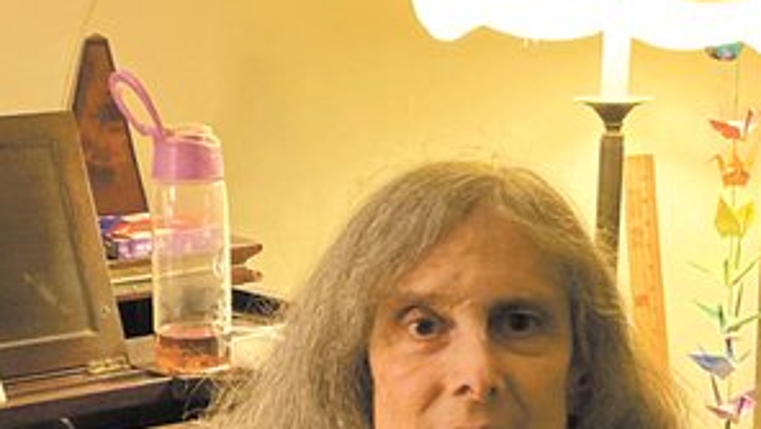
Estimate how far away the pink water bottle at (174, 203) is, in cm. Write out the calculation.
Edges: (127, 71), (180, 375)
Actual span: about 35.4 cm
Apparent span = sqrt((180 - 127)^2 + (375 - 71)^2) = 309 px
Focal length: about 2040 px
Distance from the camera = focal length * actual span / apparent span = 2040 * 35.4 / 309 = 233.7 cm
